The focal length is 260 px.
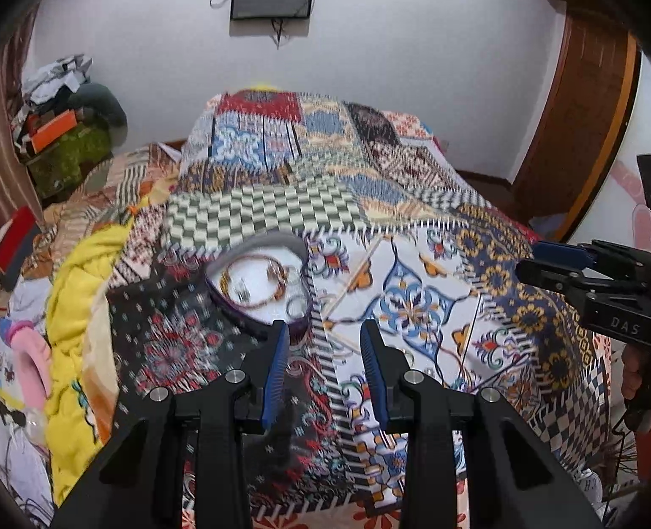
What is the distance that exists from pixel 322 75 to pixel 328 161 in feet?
3.47

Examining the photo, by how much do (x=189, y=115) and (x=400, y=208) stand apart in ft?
4.76

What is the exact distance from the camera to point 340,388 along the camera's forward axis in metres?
0.19

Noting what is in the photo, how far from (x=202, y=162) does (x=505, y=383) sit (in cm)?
60.1

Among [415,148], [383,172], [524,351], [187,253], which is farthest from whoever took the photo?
[415,148]

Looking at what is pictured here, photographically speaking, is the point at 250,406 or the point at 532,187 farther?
the point at 532,187

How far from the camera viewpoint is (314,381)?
0.640 feet

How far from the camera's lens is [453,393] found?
0.07 m

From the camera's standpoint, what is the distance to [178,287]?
226 millimetres

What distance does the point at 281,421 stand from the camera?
0.539ft

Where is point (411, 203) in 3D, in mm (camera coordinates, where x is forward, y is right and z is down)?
(375, 132, -93)

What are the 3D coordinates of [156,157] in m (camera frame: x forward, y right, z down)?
(0.747, -0.618, -0.389)

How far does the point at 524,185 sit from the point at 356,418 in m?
2.27

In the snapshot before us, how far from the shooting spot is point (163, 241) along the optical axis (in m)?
0.26

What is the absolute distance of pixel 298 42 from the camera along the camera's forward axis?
0.99 meters

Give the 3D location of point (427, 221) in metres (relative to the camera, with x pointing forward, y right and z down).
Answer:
(0.318, 0.133, -0.056)

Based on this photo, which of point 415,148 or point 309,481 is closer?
point 309,481

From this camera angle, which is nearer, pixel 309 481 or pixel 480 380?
pixel 309 481

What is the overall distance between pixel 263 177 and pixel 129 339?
1.286 feet

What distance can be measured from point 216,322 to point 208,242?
0.334 ft

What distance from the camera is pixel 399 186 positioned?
0.53 metres

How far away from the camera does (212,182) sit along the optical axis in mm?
453

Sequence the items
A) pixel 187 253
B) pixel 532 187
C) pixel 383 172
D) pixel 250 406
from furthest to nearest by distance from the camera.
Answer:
1. pixel 532 187
2. pixel 383 172
3. pixel 187 253
4. pixel 250 406
